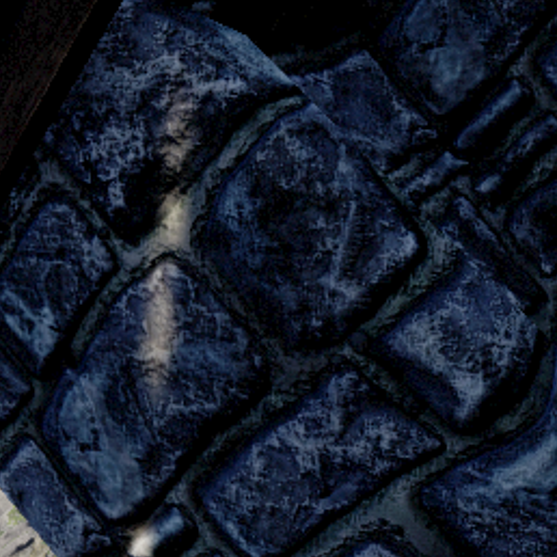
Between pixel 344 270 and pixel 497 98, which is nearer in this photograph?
pixel 344 270

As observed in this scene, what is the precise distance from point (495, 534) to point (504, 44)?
2081 mm

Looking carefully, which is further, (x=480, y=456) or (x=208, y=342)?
(x=208, y=342)

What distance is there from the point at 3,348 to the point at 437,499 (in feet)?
6.06

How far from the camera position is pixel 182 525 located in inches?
113

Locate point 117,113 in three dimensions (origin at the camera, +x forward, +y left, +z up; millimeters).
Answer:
(2224, 496, 534)

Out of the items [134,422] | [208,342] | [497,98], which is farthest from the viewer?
[497,98]

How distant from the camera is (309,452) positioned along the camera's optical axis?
2.37m

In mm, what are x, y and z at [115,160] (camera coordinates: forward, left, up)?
(2310, 516, 396)

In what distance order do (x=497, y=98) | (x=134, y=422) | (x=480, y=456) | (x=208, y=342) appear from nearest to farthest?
(x=480, y=456)
(x=208, y=342)
(x=134, y=422)
(x=497, y=98)

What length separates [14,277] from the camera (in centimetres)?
282

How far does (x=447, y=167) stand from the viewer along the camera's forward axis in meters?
3.05

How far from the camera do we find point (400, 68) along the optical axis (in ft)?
10.4

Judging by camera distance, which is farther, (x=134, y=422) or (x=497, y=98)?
(x=497, y=98)

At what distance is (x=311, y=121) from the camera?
7.08 ft

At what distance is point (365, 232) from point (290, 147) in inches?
13.3

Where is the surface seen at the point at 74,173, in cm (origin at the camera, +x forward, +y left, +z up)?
(243, 67, 37)

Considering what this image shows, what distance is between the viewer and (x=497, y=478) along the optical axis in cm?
202

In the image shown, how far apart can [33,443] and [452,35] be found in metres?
2.58

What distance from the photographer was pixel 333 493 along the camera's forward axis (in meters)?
2.39

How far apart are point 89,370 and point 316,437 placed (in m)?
0.97

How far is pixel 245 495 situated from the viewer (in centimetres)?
262

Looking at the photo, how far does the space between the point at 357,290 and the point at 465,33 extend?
5.59ft
